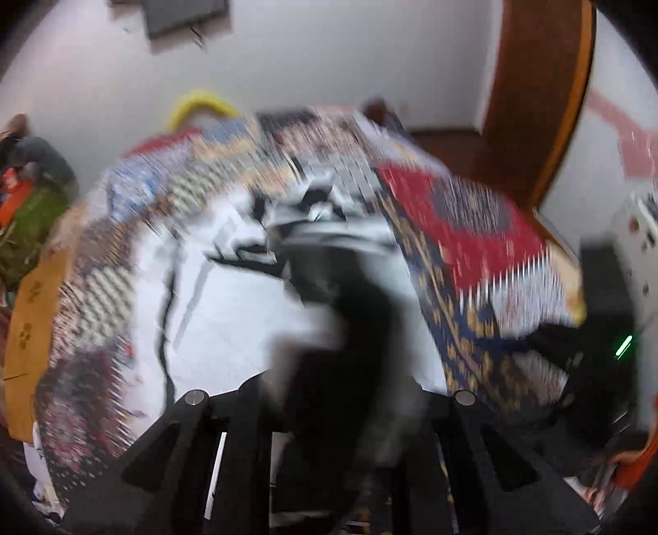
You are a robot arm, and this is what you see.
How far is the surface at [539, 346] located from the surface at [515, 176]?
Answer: 182.2 centimetres.
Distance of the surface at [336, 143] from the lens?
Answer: 46.9 centimetres.
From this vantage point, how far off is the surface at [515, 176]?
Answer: 136.5 centimetres.
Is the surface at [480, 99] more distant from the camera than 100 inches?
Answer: No.
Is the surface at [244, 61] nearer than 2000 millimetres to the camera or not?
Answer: Yes.
